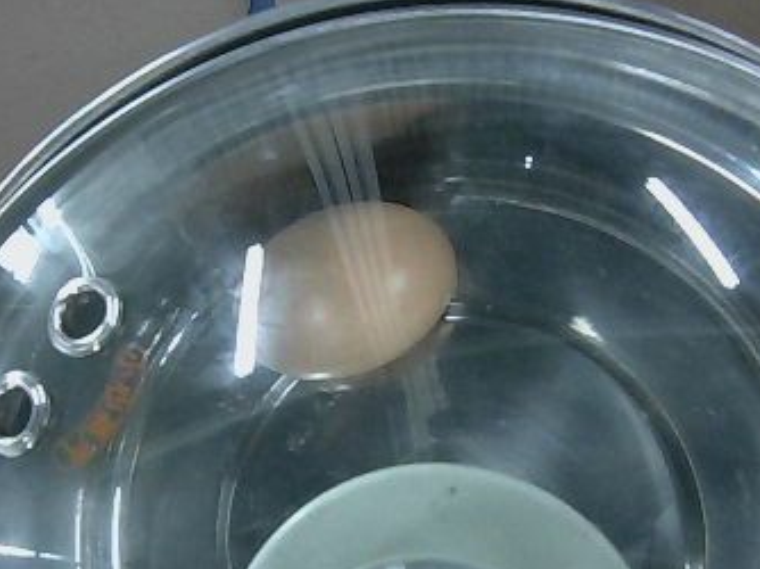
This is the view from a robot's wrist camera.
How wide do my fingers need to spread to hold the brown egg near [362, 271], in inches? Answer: Maybe 1.9 in.
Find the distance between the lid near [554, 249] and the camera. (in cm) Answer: 26.3 cm or so.
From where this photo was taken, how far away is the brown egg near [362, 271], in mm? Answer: Estimated at 265 mm.
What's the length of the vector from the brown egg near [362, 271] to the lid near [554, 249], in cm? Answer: Looks like 4.8 cm.
